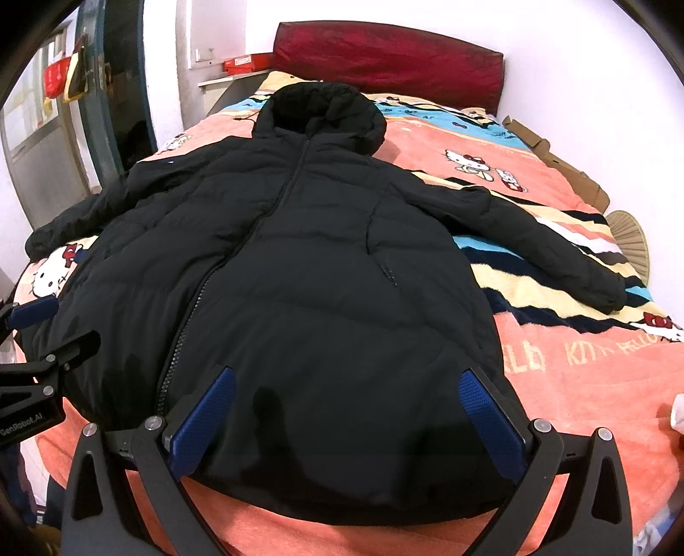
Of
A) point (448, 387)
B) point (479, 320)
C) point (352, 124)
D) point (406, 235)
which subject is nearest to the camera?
point (448, 387)

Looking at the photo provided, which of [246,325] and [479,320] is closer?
[246,325]

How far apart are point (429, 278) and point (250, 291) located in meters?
0.142

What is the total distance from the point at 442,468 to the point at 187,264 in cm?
23.3

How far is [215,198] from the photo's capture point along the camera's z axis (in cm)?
32.5

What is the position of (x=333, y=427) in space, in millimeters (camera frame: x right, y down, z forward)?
(-6, 67, 119)

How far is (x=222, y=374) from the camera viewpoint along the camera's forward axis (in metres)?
0.096

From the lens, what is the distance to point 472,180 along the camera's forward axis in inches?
21.40

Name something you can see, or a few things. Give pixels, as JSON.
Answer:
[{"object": "cardboard box", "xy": [568, 170]}]

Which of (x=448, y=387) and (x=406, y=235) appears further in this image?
(x=406, y=235)

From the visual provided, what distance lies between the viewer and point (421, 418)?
0.118 metres

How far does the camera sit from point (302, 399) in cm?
12.9

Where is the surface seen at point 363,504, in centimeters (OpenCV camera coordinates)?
(0.9, 10.7, 10.1)

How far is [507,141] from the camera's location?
0.862 m

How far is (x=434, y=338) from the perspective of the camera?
0.517 ft

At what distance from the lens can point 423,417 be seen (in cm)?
11.8

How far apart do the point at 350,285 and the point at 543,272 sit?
0.300 m

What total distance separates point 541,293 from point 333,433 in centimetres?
30.7
